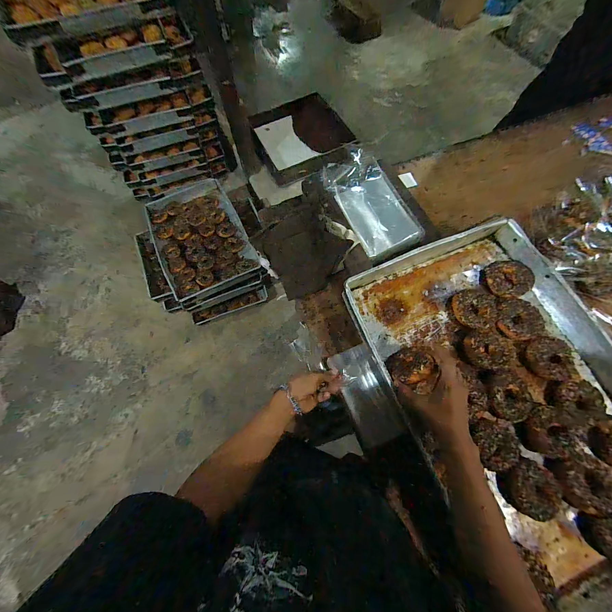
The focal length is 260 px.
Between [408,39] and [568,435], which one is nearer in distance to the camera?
[568,435]

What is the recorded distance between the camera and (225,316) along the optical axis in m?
1.418

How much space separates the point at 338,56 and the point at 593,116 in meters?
1.964

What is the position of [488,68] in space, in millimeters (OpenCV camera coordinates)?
(1271, -1653, 1830)

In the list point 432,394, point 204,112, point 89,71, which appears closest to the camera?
point 432,394

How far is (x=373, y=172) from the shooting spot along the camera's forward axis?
2.115ft

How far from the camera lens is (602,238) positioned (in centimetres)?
62.3

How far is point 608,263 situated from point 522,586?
0.703 m

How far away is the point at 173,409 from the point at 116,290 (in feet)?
2.312

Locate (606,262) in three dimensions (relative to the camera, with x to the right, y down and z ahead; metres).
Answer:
(0.704, -0.102, 0.617)

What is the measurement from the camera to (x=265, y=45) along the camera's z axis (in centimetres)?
200.2

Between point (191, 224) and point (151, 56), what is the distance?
0.669 meters

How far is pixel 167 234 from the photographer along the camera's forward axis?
131.6 cm

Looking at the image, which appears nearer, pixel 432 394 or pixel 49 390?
pixel 432 394

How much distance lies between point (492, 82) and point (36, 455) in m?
3.433

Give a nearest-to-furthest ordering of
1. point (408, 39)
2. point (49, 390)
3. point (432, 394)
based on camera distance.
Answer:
point (432, 394) → point (49, 390) → point (408, 39)

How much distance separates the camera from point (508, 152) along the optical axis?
75.7cm

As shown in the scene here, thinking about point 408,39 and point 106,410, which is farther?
point 408,39

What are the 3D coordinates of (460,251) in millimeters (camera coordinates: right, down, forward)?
(354, -125, 600)

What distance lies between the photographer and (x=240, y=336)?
1.457m

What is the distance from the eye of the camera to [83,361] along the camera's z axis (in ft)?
4.376

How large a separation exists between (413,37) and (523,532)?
112.65 inches

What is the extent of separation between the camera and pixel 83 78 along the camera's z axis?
1062mm
